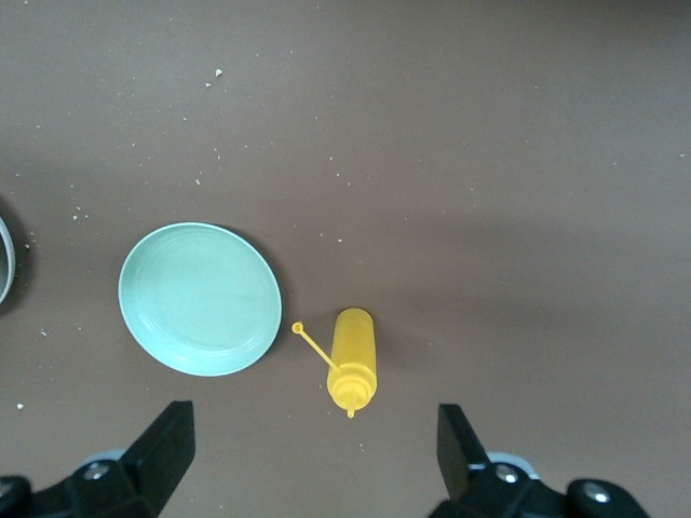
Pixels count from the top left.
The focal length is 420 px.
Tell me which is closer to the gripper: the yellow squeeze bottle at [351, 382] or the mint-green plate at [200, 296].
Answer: The yellow squeeze bottle.
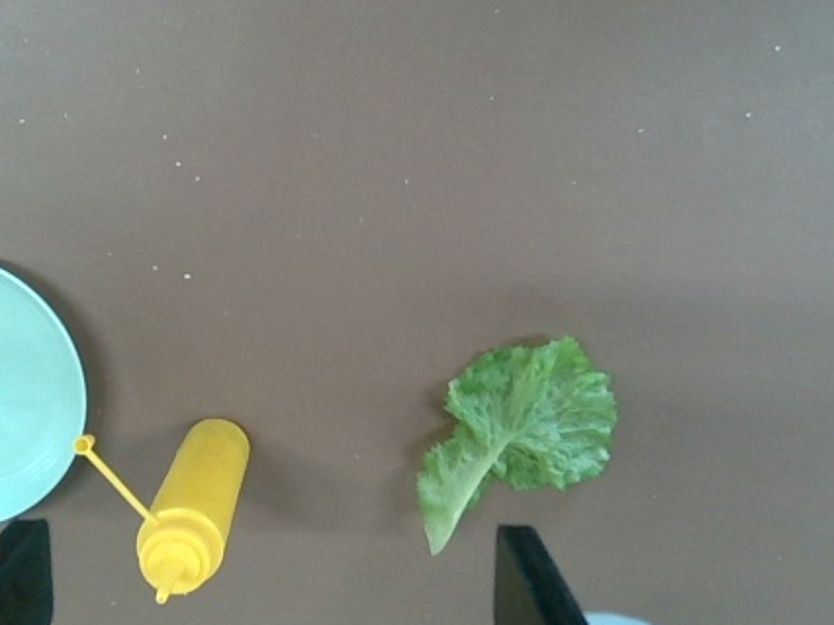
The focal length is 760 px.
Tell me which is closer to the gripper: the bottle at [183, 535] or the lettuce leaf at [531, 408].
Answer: The bottle.
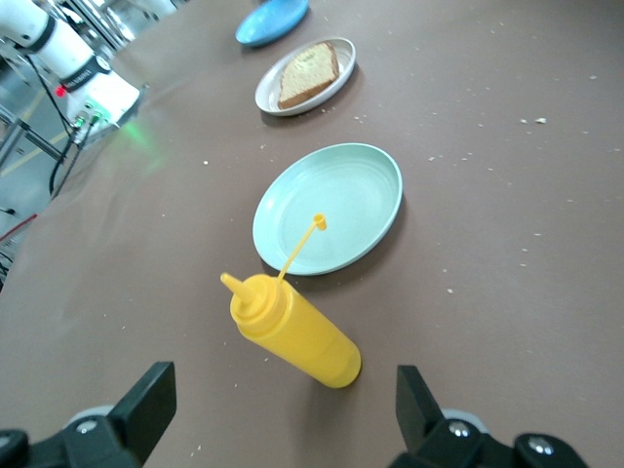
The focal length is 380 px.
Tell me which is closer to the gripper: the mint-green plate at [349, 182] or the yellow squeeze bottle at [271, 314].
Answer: The yellow squeeze bottle.
